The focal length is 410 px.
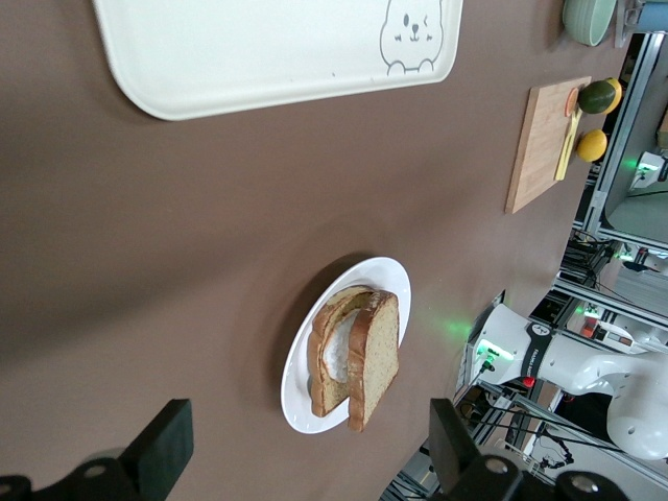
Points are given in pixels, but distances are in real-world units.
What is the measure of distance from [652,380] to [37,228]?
3.257ft

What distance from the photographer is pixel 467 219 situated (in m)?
0.69

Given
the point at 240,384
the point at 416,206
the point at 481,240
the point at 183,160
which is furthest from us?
the point at 481,240

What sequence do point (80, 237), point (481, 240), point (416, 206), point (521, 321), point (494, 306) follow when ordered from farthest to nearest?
point (494, 306) → point (521, 321) → point (481, 240) → point (416, 206) → point (80, 237)

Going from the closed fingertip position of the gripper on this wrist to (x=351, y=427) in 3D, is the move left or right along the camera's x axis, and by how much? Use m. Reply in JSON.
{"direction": "right", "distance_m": 0.026}

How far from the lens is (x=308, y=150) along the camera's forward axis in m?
0.36

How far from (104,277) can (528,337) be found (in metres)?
0.88

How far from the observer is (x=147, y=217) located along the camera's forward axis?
0.27m

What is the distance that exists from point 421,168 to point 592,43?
47.2cm

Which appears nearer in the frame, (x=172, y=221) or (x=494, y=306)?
(x=172, y=221)

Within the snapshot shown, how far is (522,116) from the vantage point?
0.72 metres

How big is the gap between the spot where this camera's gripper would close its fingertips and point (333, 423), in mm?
366

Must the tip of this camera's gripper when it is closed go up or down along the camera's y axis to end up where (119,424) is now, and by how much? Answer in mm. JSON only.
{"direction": "down", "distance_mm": 68}

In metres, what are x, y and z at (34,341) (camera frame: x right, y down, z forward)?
(-0.185, 0.053, 0.245)

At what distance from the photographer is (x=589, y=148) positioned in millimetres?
1048

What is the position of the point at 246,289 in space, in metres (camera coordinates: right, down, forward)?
(-0.081, 0.031, 0.363)

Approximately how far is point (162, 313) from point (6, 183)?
13.2cm

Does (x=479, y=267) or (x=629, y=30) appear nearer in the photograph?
(x=479, y=267)

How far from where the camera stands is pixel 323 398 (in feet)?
1.52

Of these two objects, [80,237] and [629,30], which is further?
[629,30]

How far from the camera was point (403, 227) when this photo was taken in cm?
53.6

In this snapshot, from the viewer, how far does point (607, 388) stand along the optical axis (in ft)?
2.79

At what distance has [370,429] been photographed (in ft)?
2.23

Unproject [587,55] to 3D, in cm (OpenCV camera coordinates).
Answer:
(54.9, -43.9, 88.0)

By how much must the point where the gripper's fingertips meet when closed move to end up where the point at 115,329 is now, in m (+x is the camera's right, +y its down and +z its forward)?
(-0.145, -0.010, 0.117)
